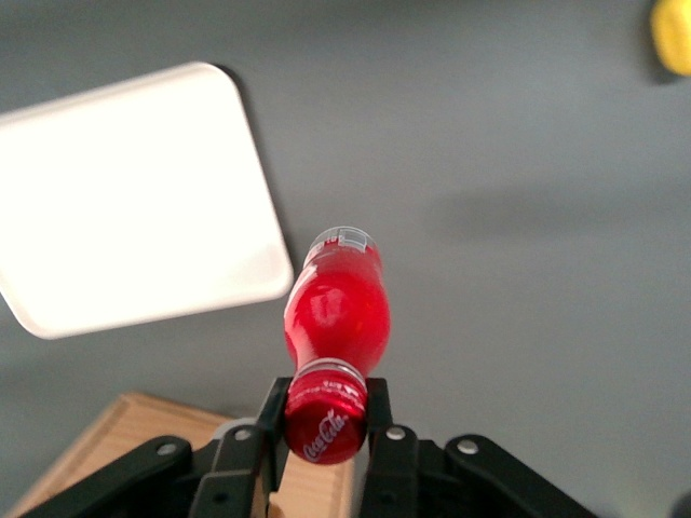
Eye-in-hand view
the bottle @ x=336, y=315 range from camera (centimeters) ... 16.8
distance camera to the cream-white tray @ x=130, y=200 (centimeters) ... 47.2
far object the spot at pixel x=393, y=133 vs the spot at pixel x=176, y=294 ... spot at pixel x=176, y=294
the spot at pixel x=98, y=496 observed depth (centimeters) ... 8.5
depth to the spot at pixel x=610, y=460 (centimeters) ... 57.6
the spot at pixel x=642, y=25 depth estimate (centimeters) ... 38.7
